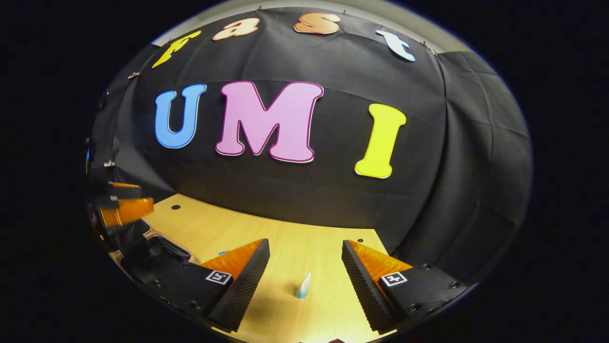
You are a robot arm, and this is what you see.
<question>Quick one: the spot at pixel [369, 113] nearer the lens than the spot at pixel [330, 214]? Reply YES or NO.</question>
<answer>YES.</answer>
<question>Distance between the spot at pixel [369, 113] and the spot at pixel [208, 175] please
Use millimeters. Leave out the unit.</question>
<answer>658</answer>
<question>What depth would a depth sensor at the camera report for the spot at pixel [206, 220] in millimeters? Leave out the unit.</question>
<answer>516</answer>
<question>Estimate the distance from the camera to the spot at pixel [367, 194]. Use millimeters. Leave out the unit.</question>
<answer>549</answer>
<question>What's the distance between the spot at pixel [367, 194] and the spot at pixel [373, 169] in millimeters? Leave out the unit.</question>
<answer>116</answer>
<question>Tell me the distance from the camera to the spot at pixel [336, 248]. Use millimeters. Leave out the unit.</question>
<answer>496</answer>
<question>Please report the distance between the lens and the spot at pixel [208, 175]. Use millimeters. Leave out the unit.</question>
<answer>525</answer>
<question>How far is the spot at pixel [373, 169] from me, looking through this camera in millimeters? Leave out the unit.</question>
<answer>510</answer>
